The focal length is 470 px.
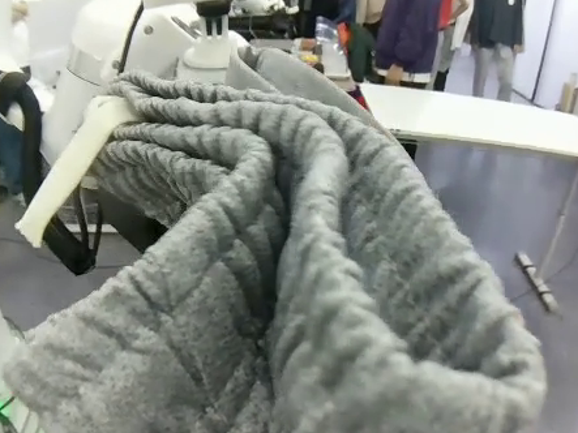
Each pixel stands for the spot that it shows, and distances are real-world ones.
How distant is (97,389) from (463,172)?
3.62m

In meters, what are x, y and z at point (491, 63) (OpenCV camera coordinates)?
(1.826, -1.424, 3.910)

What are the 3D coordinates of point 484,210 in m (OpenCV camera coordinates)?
(1.280, -0.050, 2.929)

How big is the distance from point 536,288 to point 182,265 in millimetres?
2522

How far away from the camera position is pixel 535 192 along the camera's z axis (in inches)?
125.69

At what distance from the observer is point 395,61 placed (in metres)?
2.39

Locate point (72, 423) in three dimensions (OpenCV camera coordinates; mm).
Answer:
(-39, 36, 72)

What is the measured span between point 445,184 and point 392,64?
1.15m

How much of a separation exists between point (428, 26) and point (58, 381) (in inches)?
98.26

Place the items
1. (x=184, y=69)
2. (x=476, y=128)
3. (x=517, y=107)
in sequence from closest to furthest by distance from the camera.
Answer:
(x=184, y=69), (x=476, y=128), (x=517, y=107)

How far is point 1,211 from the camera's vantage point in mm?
2713

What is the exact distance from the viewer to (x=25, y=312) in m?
1.97

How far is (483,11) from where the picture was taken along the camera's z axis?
361.1 centimetres

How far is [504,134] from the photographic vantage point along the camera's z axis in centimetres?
170.0

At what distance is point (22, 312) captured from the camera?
1.97 meters

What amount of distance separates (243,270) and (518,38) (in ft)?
14.56

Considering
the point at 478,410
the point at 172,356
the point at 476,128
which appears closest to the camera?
the point at 478,410

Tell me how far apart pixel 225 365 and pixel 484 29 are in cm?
431.5

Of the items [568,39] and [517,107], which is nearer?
[517,107]

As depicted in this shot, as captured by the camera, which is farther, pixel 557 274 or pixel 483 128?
pixel 557 274

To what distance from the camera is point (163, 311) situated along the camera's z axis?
82mm

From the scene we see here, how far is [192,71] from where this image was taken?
27.9 cm
